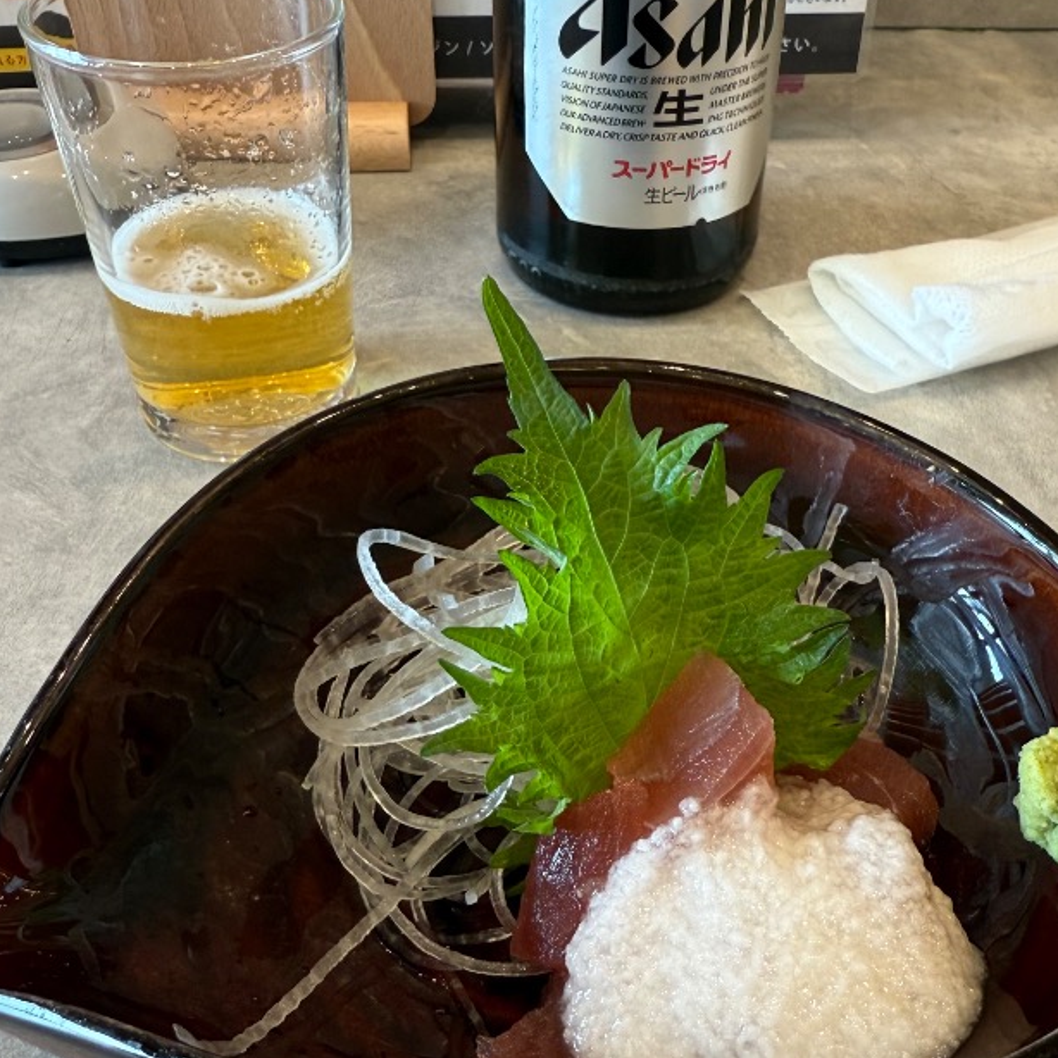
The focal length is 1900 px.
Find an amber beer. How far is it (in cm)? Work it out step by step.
Location: (233, 307)
Endpoints: (124, 223), (343, 392)
Size in the image = sqrt((343 - 124)^2 + (392 - 223)^2) = 277 px
True size ≈ 6.1 cm
Distance = focal length * true size / size in the image = 1900 * 6.1 / 277 = 41.8 cm
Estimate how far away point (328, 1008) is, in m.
0.30
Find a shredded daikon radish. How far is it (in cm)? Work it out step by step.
Location: (445, 796)
Endpoints: (176, 1029), (838, 505)
Size in the image = sqrt((838 - 176)^2 + (1029 - 505)^2) = 844 px
True size ≈ 14.9 cm
Distance = focal length * true size / size in the image = 1900 * 14.9 / 844 = 33.5 cm
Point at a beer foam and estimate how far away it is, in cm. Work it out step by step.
Location: (219, 257)
Endpoints: (104, 274), (335, 238)
Size in the image = sqrt((335 - 104)^2 + (274 - 238)^2) = 234 px
True size ≈ 5.1 cm
Distance = focal length * true size / size in the image = 1900 * 5.1 / 234 = 41.4 cm
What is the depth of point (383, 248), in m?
0.51
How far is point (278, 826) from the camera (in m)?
0.33
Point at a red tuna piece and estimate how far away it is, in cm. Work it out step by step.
Location: (643, 796)
Endpoints: (510, 948), (745, 688)
Size in the image = sqrt((745 - 510)^2 + (948 - 688)^2) = 350 px
True size ≈ 5.6 cm
Distance = focal length * true size / size in the image = 1900 * 5.6 / 350 = 30.4 cm
